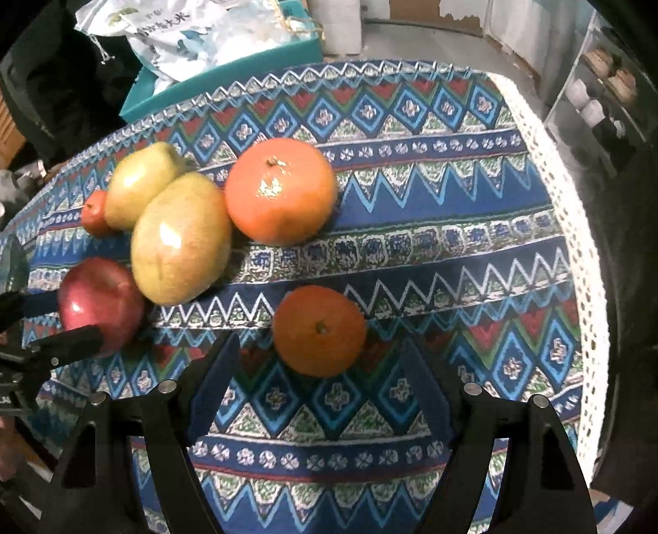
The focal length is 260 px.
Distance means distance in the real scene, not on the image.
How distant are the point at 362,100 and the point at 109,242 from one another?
27.1 cm

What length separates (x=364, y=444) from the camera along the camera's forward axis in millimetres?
122

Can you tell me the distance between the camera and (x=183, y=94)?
11.40 inches

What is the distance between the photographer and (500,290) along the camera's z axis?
134 mm

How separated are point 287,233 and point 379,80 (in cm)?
17.0

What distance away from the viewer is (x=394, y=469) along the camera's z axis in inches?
4.45

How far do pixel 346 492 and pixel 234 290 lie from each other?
0.485 feet

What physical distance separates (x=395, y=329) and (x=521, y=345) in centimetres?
8.4

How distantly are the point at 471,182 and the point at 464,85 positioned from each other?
0.348ft

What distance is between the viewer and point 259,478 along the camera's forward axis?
0.115 meters

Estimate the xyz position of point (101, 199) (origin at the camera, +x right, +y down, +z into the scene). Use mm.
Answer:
(-198, -60, 158)

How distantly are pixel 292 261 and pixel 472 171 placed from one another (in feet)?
0.479

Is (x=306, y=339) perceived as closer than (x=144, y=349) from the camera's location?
Yes

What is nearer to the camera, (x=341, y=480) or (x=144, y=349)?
(x=341, y=480)

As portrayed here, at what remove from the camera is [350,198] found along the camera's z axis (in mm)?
175

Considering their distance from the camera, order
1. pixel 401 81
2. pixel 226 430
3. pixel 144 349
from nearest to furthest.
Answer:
pixel 226 430 → pixel 144 349 → pixel 401 81

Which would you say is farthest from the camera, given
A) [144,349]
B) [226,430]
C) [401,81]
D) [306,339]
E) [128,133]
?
[128,133]

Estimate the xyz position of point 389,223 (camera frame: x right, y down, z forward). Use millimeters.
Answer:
(39, -28, 166)

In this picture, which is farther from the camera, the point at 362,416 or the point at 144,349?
the point at 144,349

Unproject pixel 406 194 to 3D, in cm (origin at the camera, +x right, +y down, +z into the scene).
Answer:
(5.3, -5.0, 17.0)

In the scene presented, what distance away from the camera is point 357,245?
6.50 inches

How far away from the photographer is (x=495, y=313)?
0.434 ft

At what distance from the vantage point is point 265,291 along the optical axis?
0.163 m
